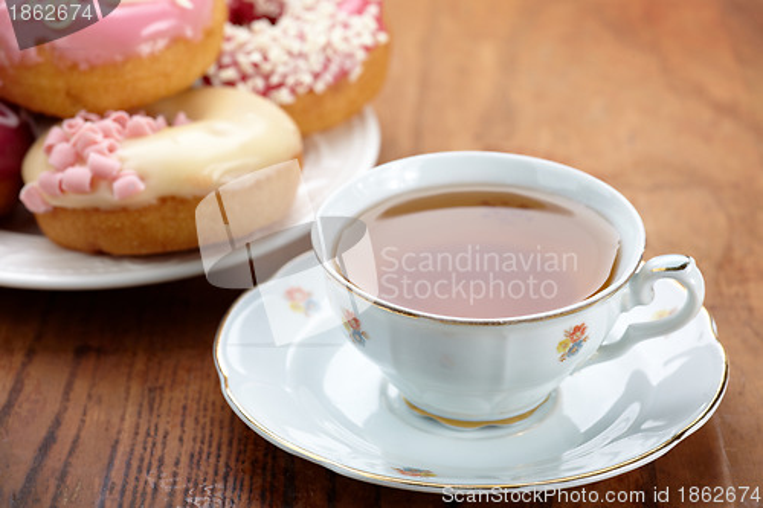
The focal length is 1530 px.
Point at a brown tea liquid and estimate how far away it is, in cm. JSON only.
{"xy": [482, 254], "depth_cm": 45.0}
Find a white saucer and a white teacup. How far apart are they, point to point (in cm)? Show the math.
White saucer: at (434, 455), depth ~ 42.2 cm
White teacup: at (496, 345), depth ~ 40.7 cm
Gap across the image ~ 3.5 cm
Depth gap = 42.2 - 40.7 = 1.5 cm
Straight-line distance = sqrt(gap across the image**2 + depth gap**2) = sqrt(3.5**2 + 1.5**2) = 3.8 cm
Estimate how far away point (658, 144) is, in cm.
61.9
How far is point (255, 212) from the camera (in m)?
0.52
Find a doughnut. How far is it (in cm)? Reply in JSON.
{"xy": [157, 170], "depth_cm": 50.0}
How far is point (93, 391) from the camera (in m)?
0.47
